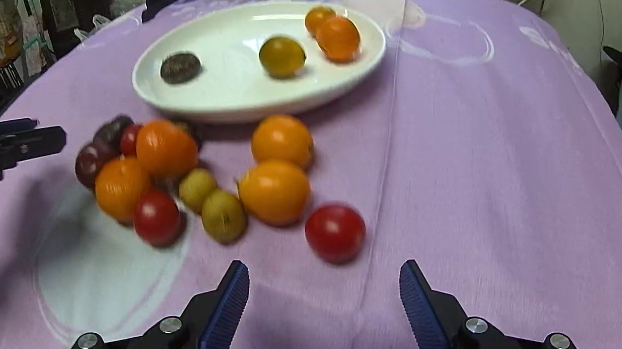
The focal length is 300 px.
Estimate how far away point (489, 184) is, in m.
0.18
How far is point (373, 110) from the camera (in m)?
0.24
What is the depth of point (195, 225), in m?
0.17
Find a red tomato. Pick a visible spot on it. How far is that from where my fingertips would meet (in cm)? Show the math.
Where the fingertips would meet: pixel (327, 272), depth ≈ 12.9 cm
Red tomato: pixel (335, 233), depth ≈ 14.4 cm
Forward = object depth − fingertip depth = 14.4 − 12.9 = 1.5 cm
Right of the fingertips ≈ 0.4 cm
Down from the fingertips ≈ -1.5 cm
Distance = √(forward² + right² + down²) = √(1.5² + 0.4² + (-1.5)²) = 2.2 cm
